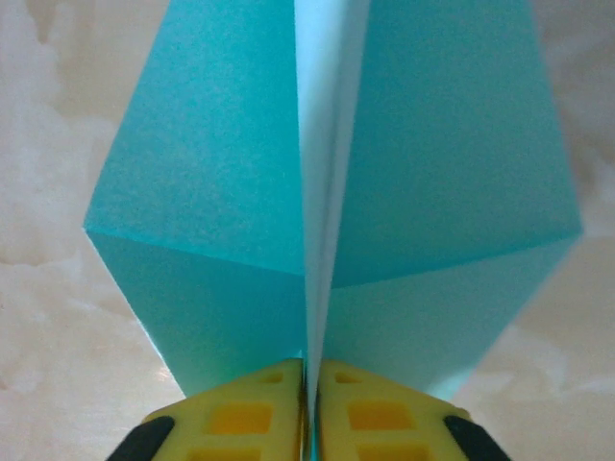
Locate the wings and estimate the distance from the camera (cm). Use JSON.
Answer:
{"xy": [211, 182], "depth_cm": 7.8}

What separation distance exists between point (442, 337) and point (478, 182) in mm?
38

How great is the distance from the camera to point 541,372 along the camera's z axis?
9.6cm

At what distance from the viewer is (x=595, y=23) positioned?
7.9 centimetres

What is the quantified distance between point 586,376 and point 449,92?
3.13 inches

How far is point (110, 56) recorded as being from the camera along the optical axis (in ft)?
0.308

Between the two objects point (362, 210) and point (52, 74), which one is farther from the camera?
point (52, 74)

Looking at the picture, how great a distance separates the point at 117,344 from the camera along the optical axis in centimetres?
11.2

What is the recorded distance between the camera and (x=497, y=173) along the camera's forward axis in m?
0.079

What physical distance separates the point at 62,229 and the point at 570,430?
14.9 cm

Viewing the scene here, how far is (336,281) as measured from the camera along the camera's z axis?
0.247ft

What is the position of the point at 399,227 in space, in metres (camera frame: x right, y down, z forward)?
(0.018, -0.002, 0.076)

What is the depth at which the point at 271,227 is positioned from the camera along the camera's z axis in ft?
0.250

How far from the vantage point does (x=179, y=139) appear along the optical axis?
0.081 m

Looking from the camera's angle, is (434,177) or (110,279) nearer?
(434,177)

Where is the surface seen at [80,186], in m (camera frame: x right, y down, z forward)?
(-0.062, -0.013, 0.103)

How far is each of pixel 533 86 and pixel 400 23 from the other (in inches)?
1.26
